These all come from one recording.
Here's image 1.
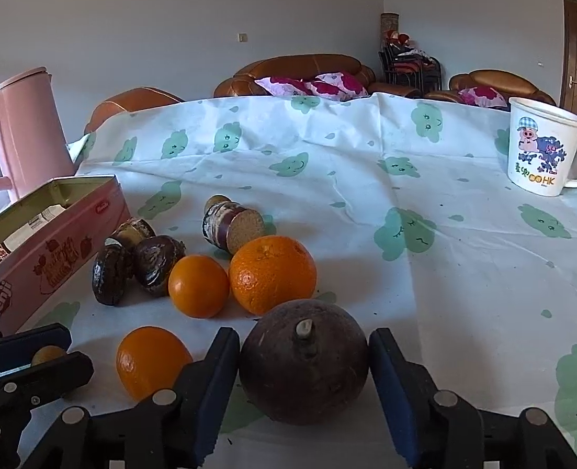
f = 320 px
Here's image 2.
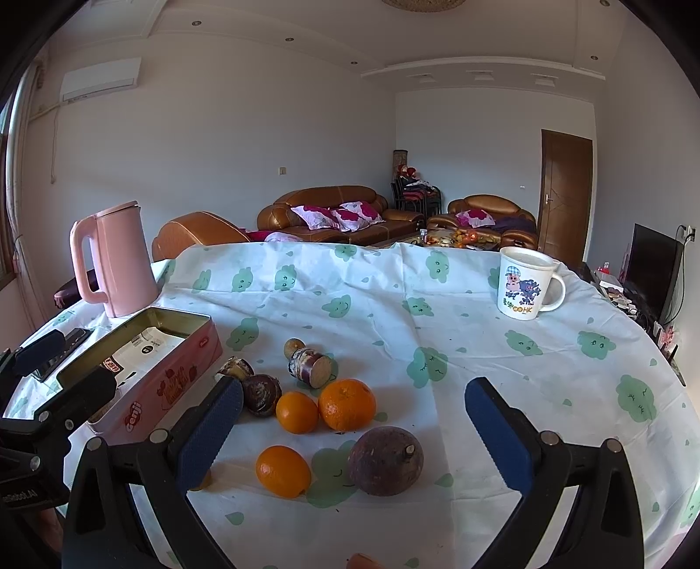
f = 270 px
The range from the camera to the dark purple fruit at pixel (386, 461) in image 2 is 5.5 in.
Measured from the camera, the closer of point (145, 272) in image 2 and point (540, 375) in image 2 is point (540, 375) in image 2.
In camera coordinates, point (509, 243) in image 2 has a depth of 109.5 in.
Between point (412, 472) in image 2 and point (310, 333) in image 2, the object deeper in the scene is point (310, 333) in image 2.
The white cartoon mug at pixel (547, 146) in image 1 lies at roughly 9.6 in from the camera.
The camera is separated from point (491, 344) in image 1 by 5.3 in.
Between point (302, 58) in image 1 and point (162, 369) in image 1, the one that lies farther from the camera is point (302, 58) in image 1.
